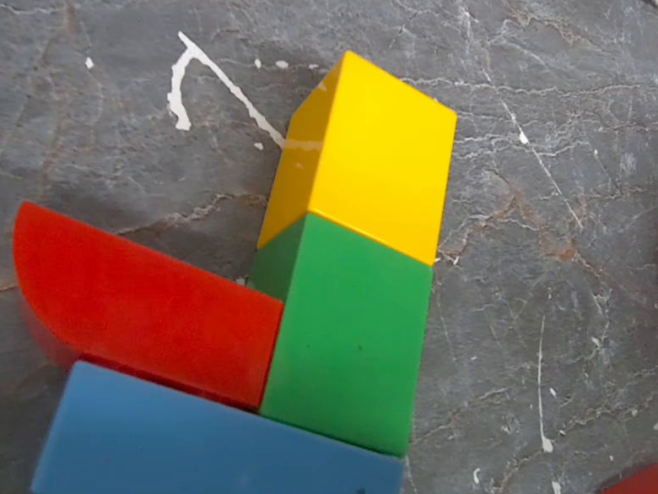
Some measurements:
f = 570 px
From the camera's angle, does the green brick at (342,332) head right if it's pushed at the curved red brick at (142,305)?
no
Is the blue brick at (215,467)'s pixel x-coordinate greater than half the image width?
no
Suppose the green brick at (342,332) leans over sideways onto the blue brick at (215,467). Which side of the green brick at (342,332) should be propped, right or left, camera's view?
left
Does a push to the left in the image carry the curved red brick at (142,305) toward or away from the yellow brick at (366,158)?
away from
